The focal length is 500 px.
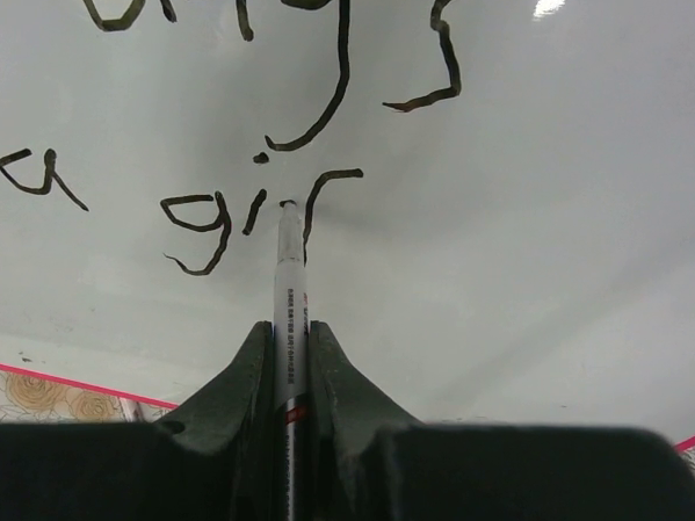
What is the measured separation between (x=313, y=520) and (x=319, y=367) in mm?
29

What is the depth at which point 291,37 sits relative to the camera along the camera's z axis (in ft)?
0.43

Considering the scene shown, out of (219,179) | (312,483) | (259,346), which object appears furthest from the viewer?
(219,179)

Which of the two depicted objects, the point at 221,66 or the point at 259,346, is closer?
the point at 259,346

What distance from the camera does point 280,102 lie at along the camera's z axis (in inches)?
5.78

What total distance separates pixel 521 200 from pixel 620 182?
0.092 feet

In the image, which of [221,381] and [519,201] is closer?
[221,381]

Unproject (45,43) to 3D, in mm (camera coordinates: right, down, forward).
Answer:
(-86, -62, 135)

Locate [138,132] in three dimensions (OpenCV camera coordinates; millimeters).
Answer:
(-67, -41, 156)

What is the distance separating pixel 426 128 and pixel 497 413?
182 millimetres

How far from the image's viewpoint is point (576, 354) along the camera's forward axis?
9.07 inches

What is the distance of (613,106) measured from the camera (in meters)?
0.14

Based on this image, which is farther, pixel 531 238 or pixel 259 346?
pixel 531 238

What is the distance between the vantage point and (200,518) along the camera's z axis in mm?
52

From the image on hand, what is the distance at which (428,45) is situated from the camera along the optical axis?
0.438ft

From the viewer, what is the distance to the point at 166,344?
25.0 cm

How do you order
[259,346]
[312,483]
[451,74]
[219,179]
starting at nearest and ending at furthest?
[312,483]
[259,346]
[451,74]
[219,179]

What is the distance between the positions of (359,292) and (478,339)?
6.0 cm

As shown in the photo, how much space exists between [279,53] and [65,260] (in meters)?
0.14

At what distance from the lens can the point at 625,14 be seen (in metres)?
0.13

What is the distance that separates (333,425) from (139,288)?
16.9cm

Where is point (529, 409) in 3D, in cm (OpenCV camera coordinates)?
(9.4, 7.7, 26.9)

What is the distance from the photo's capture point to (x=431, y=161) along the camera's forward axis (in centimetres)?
16.0
